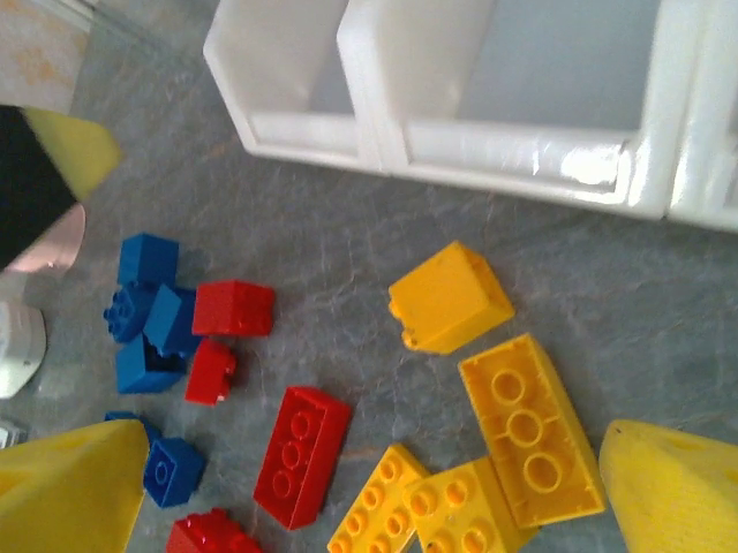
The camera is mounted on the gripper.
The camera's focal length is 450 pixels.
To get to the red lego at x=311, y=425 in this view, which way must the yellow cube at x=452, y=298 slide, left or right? left
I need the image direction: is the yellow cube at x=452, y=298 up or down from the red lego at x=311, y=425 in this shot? up
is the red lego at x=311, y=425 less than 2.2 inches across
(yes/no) yes
